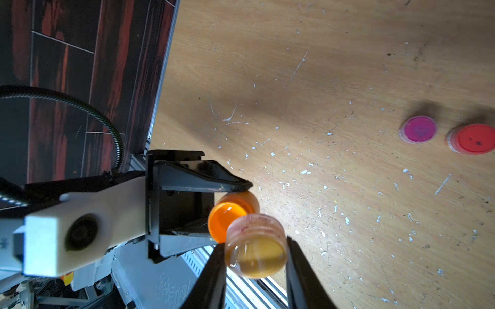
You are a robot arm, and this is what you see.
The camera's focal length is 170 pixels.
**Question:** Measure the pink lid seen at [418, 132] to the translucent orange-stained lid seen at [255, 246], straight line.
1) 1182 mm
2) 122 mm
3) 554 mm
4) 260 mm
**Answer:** 4)

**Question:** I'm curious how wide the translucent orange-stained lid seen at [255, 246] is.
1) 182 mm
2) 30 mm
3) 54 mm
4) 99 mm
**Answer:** 2)

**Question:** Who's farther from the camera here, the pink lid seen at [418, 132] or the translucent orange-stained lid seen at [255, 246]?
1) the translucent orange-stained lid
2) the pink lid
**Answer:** 2)

